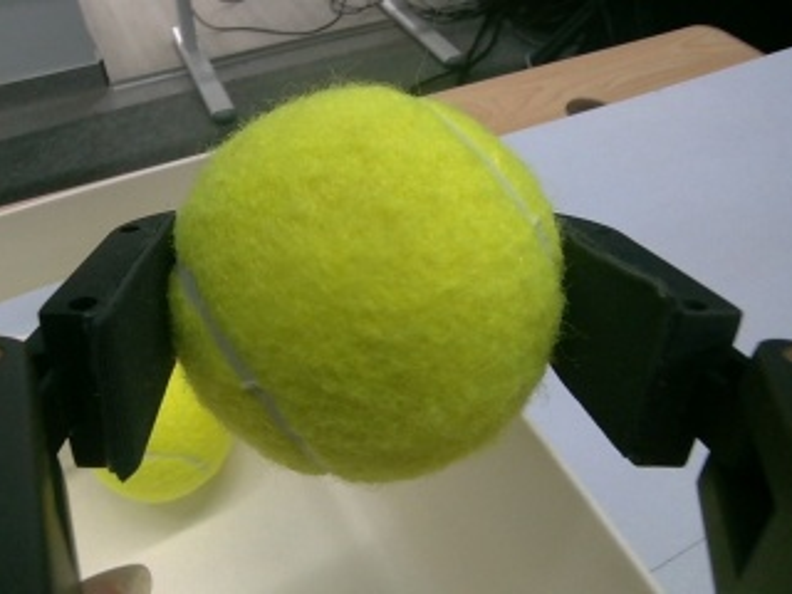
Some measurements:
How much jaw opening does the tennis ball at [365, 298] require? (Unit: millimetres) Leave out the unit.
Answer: 68
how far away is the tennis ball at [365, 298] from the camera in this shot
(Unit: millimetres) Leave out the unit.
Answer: 79
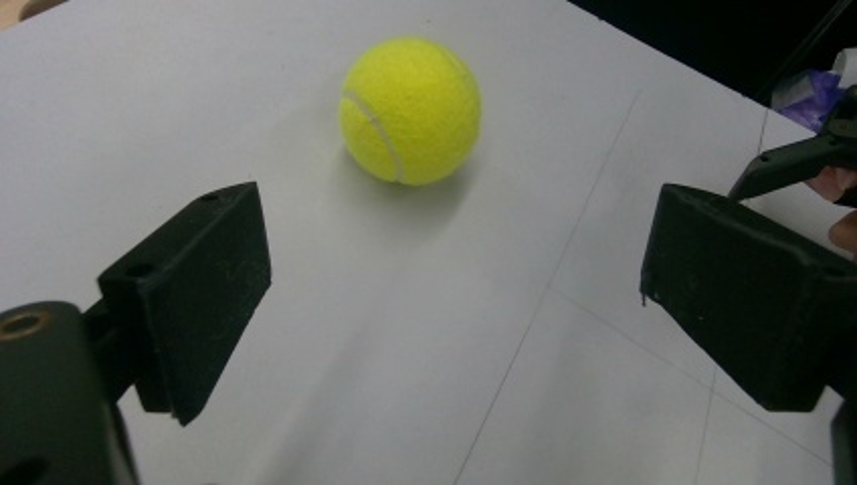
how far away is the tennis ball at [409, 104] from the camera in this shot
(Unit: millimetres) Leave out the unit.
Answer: 178
